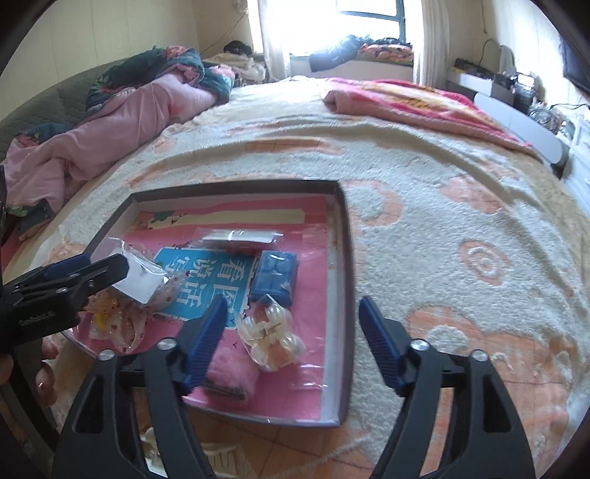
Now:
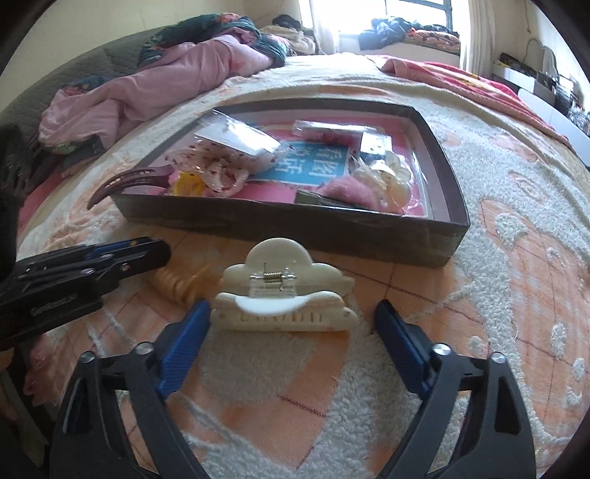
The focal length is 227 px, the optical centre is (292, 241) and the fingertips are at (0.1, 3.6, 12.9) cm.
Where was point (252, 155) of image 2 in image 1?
[144, 303]
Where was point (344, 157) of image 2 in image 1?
[246, 278]
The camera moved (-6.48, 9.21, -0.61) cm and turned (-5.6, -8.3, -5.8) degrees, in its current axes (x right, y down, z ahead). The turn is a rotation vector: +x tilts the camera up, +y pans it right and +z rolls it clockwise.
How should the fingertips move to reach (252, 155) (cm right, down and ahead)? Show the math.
Same point in image 1: (144, 303)
Lens distortion: too large to triangulate
Depth ≈ 17.2 cm
Right of the camera ≈ -3.3 cm
Down from the camera ≈ -7.0 cm
From the fingertips = (right, down, depth) - fingertips = (-3.3, -7.0, 17.2) - (0.1, 3.6, 12.9) = (-3.4, -10.6, 4.3) cm
If I closed now, would that point be between the fingertips? no
